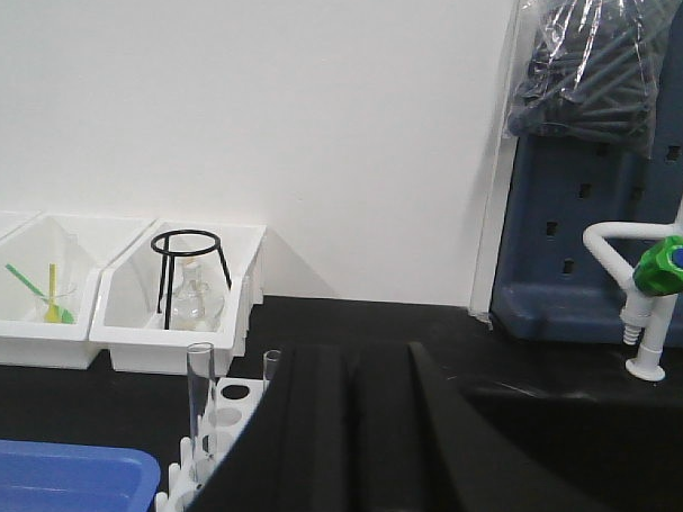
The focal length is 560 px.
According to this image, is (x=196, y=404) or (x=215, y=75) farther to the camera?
(x=215, y=75)

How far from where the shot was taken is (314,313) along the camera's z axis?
805 millimetres

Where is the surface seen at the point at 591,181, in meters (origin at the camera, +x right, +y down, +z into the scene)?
(0.336, -0.100, 0.745)

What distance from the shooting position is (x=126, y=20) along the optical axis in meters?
0.706

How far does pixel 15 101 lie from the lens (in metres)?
0.746

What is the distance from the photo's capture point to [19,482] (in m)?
0.486

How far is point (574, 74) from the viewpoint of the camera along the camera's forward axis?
638 mm

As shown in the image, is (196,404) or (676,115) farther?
(676,115)

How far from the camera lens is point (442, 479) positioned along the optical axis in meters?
0.074

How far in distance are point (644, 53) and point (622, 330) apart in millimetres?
346

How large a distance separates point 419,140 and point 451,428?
0.707 metres

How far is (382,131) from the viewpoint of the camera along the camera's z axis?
0.756m

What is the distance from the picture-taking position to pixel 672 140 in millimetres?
722

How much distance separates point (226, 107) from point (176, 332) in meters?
0.314

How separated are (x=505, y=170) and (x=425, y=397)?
2.340ft

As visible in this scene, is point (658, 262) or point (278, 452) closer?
point (278, 452)

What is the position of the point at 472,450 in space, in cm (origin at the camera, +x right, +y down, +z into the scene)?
(1.8, 2.7, 7.8)
